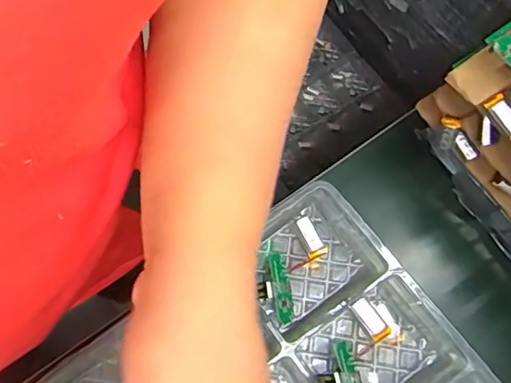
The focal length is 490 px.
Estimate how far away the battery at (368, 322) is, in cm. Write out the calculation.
Edges: (356, 300), (384, 337)
Real size ≈ 3.3 cm
Size in the image = √((384 − 356)² + (337 − 300)²) = 46 px
Distance = focal length × real size ÷ size in the image = 490 × 3.3 ÷ 46 = 35.2 cm
